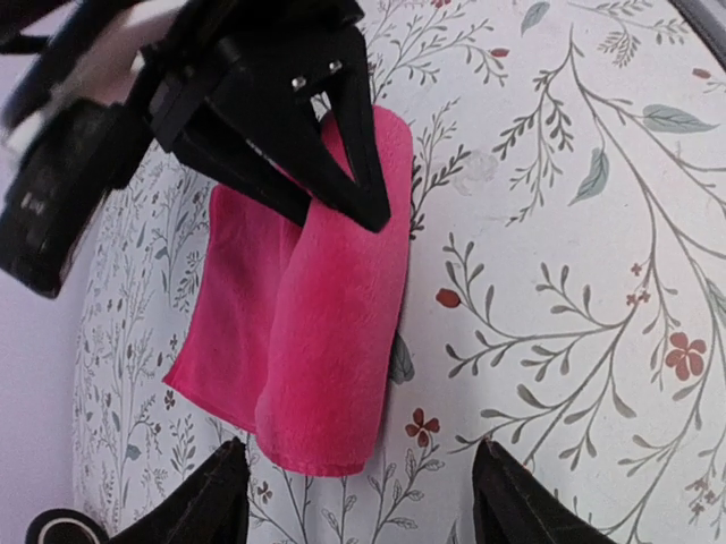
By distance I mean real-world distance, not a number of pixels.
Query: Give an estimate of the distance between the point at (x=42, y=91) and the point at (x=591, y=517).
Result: 7.9 inches
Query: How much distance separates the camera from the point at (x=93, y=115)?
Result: 2.9 inches
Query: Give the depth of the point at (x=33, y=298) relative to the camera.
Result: 16.9 inches
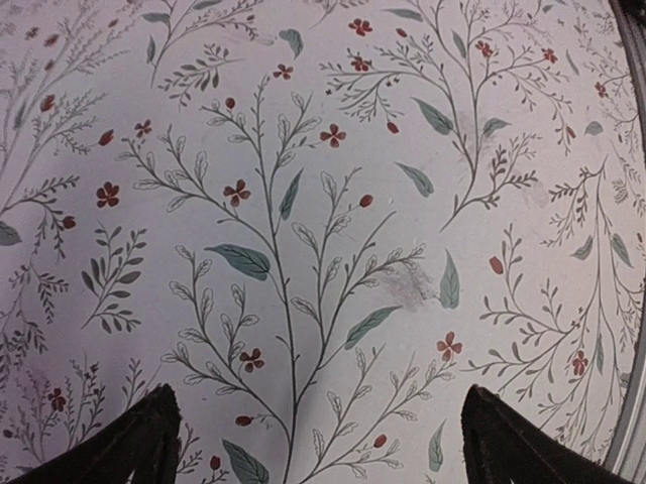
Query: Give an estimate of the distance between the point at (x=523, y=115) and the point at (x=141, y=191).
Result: 9.9 inches
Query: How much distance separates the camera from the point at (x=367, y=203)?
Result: 7.2 inches
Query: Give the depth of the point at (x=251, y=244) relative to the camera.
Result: 6.8 inches
